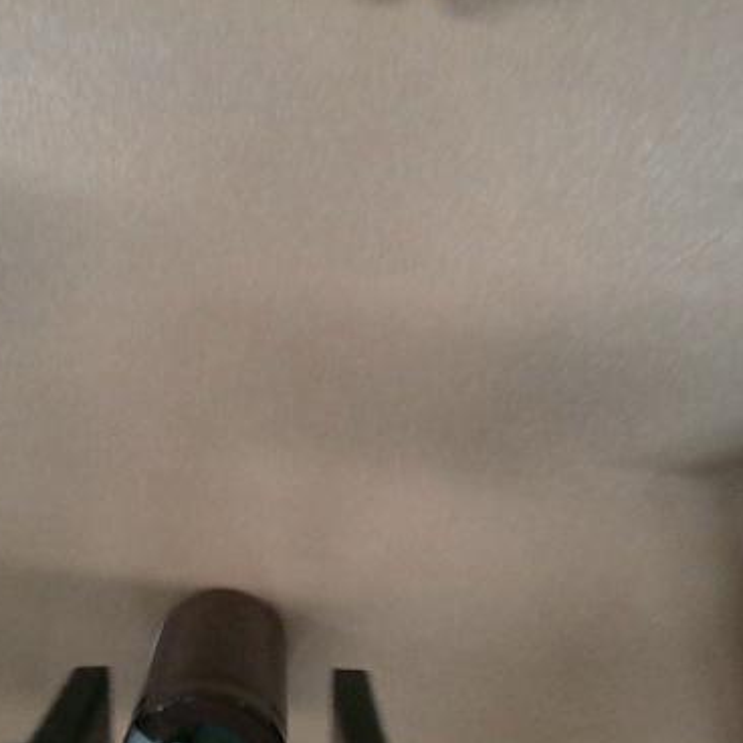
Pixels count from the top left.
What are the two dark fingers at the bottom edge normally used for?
Gripping objects
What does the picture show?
A dark brown cylindrical object sits between two dark gripper fingers at the bottom, against a plain beige surface with soft shadows.
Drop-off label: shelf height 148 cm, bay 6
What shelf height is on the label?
148 cm
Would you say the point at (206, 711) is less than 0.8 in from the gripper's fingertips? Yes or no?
no
